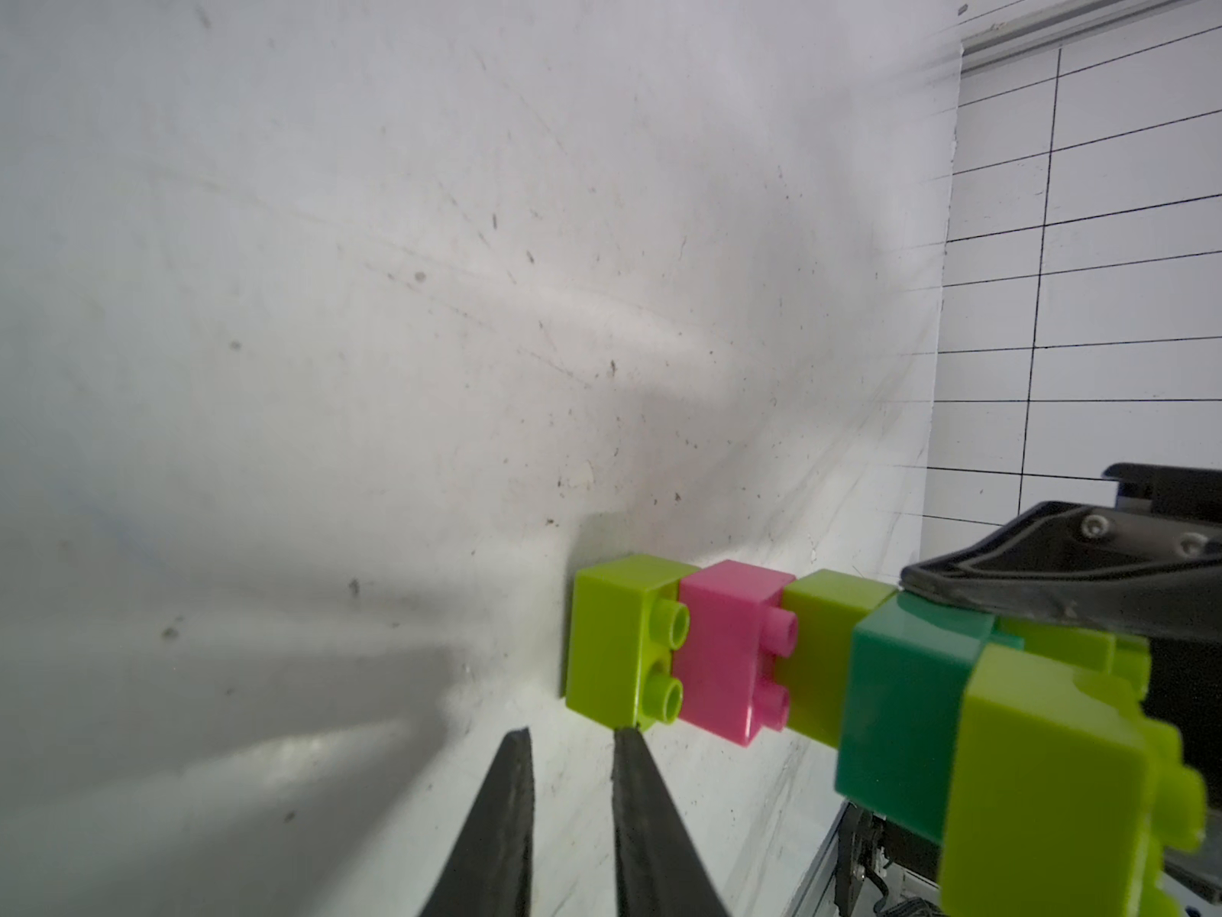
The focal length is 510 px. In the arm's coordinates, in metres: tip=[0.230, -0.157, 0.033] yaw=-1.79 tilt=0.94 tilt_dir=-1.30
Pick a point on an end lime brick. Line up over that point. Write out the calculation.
End lime brick: at (617, 643)
Spot straight below the gripper: (484, 715)
Error right in the image ≈ 0.023 m
Error up in the image ≈ 0.012 m
Image right, in the arm's axes = (cos(yaw), sin(yaw)) = (cos(-1.79), sin(-1.79)) = (-0.217, -0.976)
Image up, in the arm's axes = (-sin(yaw), cos(yaw)) = (0.976, -0.217)
Move = error right · image right + error up · image up = 0.023 · (-0.217, -0.976) + 0.012 · (0.976, -0.217) = (0.007, -0.025) m
Goal = tip + move = (0.230, -0.157) + (0.007, -0.025) = (0.237, -0.182) m
Length of the move = √(0.007² + (-0.025)²) = 0.026 m
Lined up to begin with (within 0.02 m)? 0.026 ≥ 0.02, so no
